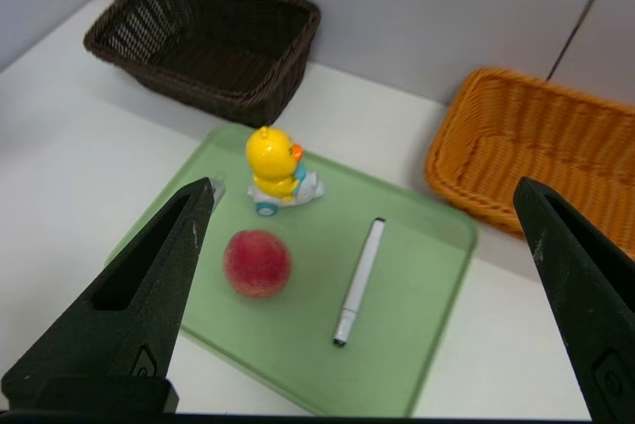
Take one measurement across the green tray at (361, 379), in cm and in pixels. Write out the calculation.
True size ≈ 27.2 cm
Opposite edges: (247, 371), (329, 161)
Size in the image = √((329 - 247)² + (371 - 161)²) = 225 px
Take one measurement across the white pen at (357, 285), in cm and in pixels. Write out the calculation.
True size ≈ 15.2 cm
Opposite edges: (337, 346), (380, 218)
Size in the image = √((380 - 337)² + (346 - 218)²) = 135 px
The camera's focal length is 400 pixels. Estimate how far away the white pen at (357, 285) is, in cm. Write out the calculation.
Distance = focal length · true size / size in the image = 400 · 15.2 / 135 = 45.0 cm
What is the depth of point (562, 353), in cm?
39.5
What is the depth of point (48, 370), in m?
0.06
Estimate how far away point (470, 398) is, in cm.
38.0
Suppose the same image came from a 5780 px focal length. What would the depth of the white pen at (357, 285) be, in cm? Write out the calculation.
Distance = focal length · true size / size in the image = 5780 · 15.2 / 135 = 650.8 cm
